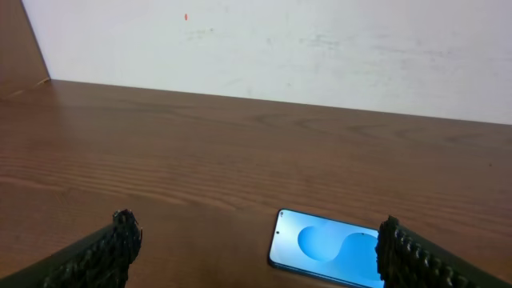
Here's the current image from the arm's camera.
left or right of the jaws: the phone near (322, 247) right
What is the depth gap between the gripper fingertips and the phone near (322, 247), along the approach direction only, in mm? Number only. 129
